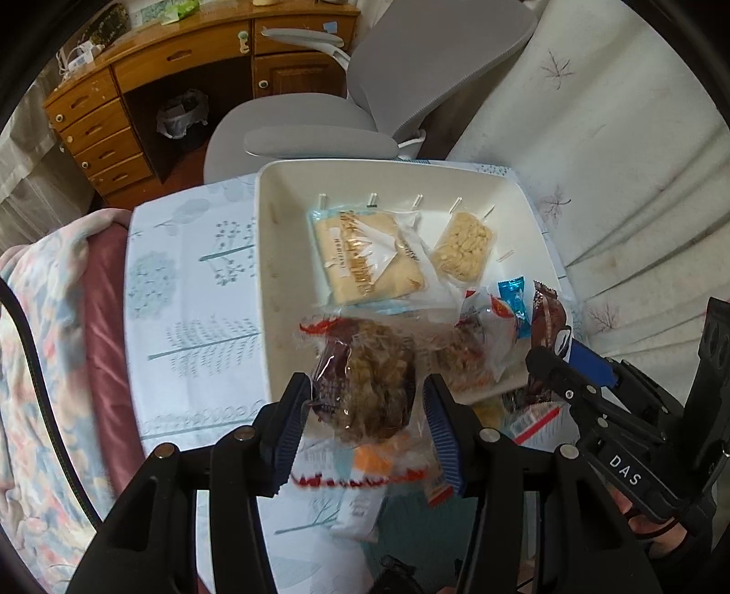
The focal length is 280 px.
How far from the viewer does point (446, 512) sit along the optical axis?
10.05 inches

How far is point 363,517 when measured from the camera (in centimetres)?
22.3

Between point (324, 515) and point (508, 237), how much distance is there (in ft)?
1.324

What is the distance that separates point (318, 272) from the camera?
301mm

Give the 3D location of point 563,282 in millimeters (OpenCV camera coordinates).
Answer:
(340, -47, 390)

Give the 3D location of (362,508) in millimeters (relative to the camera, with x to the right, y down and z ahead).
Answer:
(-2, 194, 226)

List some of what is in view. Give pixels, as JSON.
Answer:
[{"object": "clear nut snack bag", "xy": [363, 384]}, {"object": "white tray", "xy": [267, 274]}]

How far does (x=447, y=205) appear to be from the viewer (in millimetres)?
345

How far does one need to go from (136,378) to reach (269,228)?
0.224m

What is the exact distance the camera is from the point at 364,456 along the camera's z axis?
245 mm

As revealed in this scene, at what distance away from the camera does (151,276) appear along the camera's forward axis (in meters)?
0.261

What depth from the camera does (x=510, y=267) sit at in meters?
0.341

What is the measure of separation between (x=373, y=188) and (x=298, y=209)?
8.9 centimetres

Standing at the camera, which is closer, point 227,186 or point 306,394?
point 306,394

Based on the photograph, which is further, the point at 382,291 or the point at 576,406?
the point at 382,291

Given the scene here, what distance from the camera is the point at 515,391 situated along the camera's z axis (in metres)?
0.287

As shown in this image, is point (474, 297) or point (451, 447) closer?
point (451, 447)

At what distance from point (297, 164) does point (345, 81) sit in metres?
0.888
